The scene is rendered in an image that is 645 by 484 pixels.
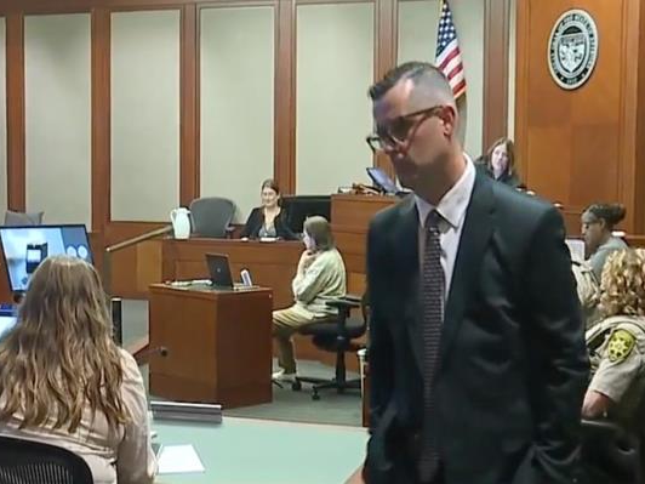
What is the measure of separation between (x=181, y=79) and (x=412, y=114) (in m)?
10.1

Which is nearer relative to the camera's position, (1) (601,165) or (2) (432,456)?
(2) (432,456)

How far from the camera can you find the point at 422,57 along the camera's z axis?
10.6m

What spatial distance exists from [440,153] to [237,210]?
9578 mm

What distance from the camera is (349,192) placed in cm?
813

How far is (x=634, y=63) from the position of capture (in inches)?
298

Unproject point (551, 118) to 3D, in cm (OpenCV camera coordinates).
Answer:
(179, -97, 812)

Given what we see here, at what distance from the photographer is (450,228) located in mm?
1813

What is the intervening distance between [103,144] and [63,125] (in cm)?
61

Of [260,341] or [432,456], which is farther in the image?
[260,341]

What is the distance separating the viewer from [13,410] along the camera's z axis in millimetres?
2219

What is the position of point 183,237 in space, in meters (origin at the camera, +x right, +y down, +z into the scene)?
(-1.19, -0.04, 8.94)

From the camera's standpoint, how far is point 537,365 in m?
1.78

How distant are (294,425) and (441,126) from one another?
1.51 m

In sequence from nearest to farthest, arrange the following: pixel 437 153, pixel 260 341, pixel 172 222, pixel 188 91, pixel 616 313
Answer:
pixel 437 153
pixel 616 313
pixel 260 341
pixel 172 222
pixel 188 91

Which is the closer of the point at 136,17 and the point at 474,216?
the point at 474,216

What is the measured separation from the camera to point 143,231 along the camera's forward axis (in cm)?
1162

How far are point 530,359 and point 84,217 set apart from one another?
1072 cm

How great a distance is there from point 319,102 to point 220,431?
8339 mm

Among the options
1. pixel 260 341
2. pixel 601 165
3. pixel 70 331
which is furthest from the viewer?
pixel 601 165

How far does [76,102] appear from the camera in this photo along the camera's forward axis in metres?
12.1

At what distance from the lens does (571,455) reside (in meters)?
1.77

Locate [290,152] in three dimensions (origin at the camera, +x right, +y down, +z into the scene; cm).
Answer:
(-34, -96, 1114)
